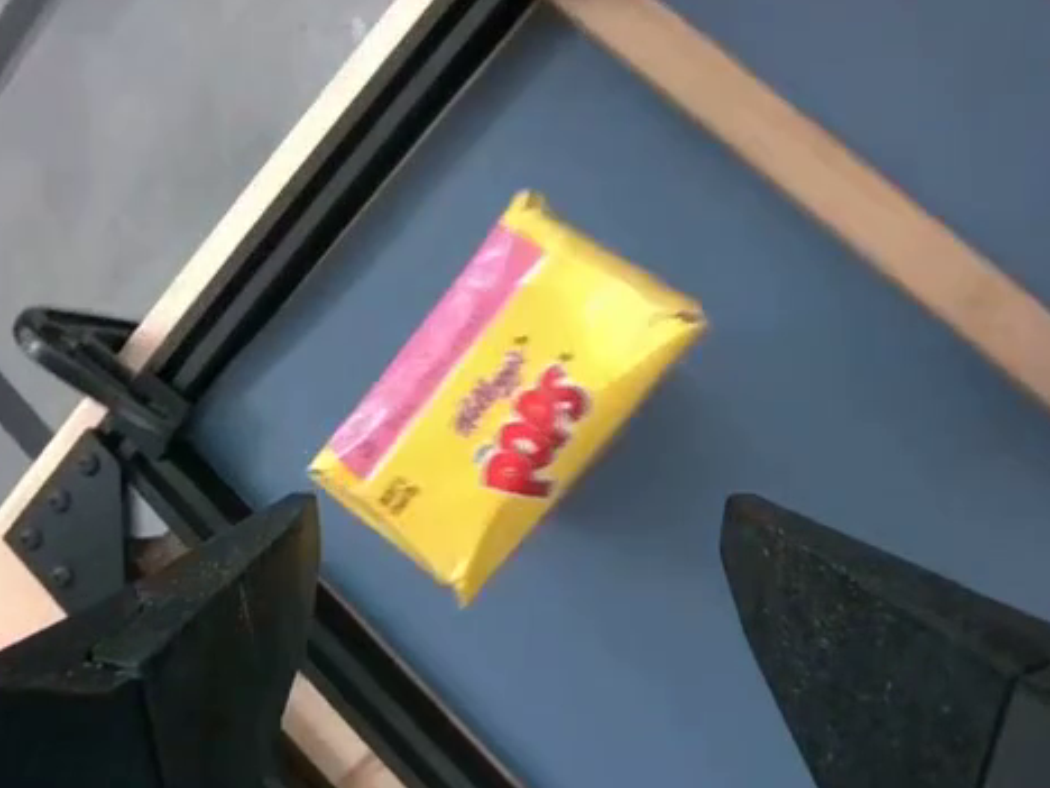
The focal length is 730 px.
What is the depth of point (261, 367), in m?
0.274
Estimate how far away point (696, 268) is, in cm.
23.7
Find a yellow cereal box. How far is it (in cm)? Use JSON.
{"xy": [544, 346], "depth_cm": 12.6}
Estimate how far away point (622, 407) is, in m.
0.128
